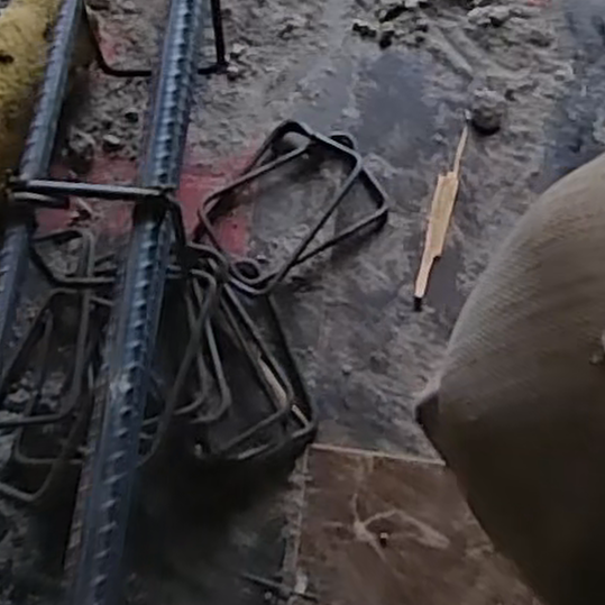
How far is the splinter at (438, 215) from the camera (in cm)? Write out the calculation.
Edge pixels: (464, 124), (419, 308)
Physical span ≈ 12.6 cm
Apparent span = sqrt((464 - 419)^2 + (308 - 124)^2) = 189 px
Focal length ≈ 860 px
Depth = focal length * physical span / apparent span = 860 * 12.6 / 189 = 57.3 cm
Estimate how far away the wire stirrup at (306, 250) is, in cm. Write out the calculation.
Edge pixels: (195, 258), (363, 157)
Physical span ≈ 12.6 cm
Apparent span = sqrt((363 - 195)^2 + (258 - 157)^2) = 196 px
Depth = focal length * physical span / apparent span = 860 * 12.6 / 196 = 55.3 cm
